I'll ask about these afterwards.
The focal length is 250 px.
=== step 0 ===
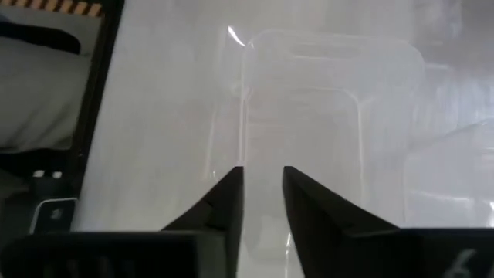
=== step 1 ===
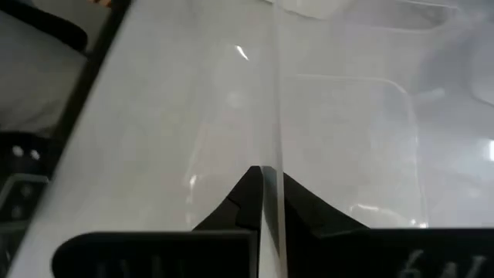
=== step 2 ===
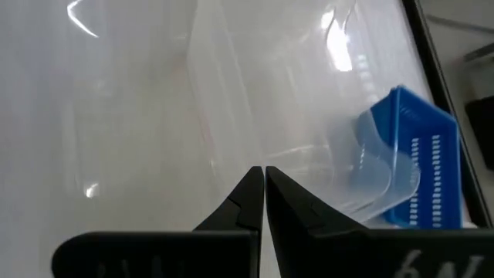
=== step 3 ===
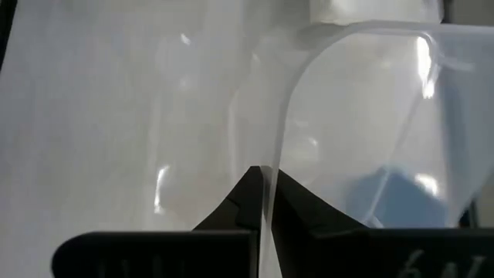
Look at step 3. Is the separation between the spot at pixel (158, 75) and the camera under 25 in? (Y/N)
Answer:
Y.
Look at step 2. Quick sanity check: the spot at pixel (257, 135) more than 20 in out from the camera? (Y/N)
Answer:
N.
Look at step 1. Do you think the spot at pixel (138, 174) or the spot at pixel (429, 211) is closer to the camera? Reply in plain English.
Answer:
The spot at pixel (138, 174) is closest.
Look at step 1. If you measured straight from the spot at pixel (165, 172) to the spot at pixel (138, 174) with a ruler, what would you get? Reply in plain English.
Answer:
Approximately 1 in.
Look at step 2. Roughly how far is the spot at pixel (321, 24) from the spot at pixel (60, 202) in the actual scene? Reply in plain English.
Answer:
My estimate is 14 in.
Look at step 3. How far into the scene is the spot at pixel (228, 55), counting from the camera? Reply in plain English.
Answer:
Close to 16 in.
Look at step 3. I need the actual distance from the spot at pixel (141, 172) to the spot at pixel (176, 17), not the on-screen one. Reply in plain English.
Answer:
That's roughly 10 in.
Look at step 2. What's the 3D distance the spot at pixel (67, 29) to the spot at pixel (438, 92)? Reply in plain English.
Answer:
Approximately 20 in.
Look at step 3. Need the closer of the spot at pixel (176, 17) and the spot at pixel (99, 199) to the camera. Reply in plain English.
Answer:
Pretty sure it's the spot at pixel (99, 199).
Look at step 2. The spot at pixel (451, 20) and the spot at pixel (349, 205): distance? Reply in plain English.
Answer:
Approximately 114 in.
